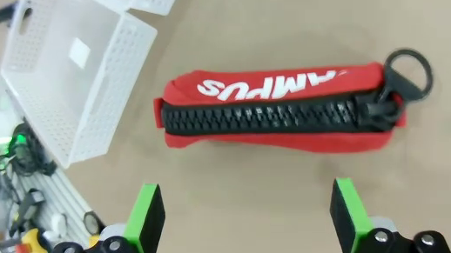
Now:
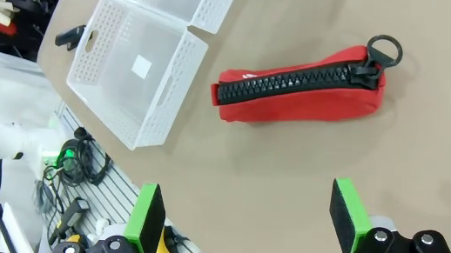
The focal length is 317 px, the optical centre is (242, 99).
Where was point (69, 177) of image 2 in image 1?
[21, 166]
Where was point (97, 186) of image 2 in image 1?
[51, 177]
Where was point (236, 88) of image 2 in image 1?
[184, 117]
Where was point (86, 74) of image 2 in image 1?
[22, 60]
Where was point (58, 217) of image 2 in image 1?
[16, 209]
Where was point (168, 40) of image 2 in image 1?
[109, 21]
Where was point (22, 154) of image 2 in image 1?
out of view
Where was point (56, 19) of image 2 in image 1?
out of view
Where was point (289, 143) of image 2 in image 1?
[260, 173]
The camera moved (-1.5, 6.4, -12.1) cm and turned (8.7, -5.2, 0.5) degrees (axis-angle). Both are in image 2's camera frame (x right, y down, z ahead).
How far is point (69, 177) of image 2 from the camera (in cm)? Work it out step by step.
In image 1: (21, 166)
Lens distortion: too large to triangulate
Depth by eye ~ 87.0 cm
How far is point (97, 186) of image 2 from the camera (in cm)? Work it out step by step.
In image 1: (51, 177)
Lens distortion: too large to triangulate
Depth by eye ~ 83.4 cm
